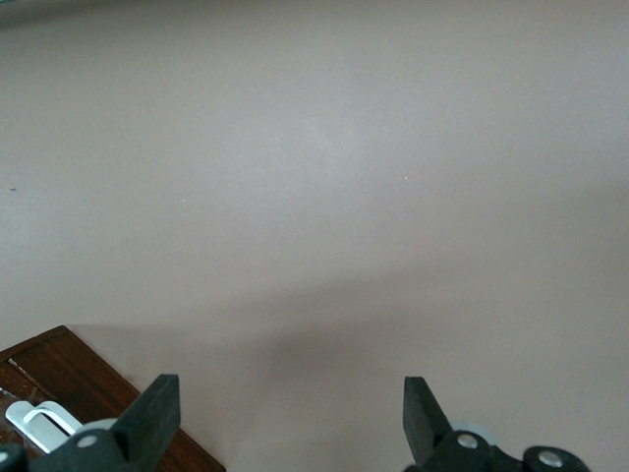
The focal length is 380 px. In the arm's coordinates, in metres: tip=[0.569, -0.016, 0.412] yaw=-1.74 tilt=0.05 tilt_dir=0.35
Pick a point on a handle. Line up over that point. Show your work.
Handle: pixel (44, 423)
Where the gripper would land: (314, 242)
Gap right in the picture ~ -0.309 m
Gap up in the picture ~ -0.185 m
Picture right, in the arm's axes = (cos(yaw), sin(yaw)) = (cos(-1.74), sin(-1.74)) = (-0.168, -0.986)
Picture up, in the arm's axes = (-sin(yaw), cos(yaw)) = (0.986, -0.168)
Move = gap right * picture right + gap up * picture up = -0.309 * (-0.168, -0.986) + (-0.185) * (0.986, -0.168) = (-0.130, 0.336) m
Goal = tip + move = (0.569, -0.016) + (-0.130, 0.336) = (0.439, 0.320) m
Length of the move = sqrt((-0.130)**2 + 0.336**2) = 0.360 m
Lined up to begin with (within 0.02 m)? 0.360 >= 0.02, so no
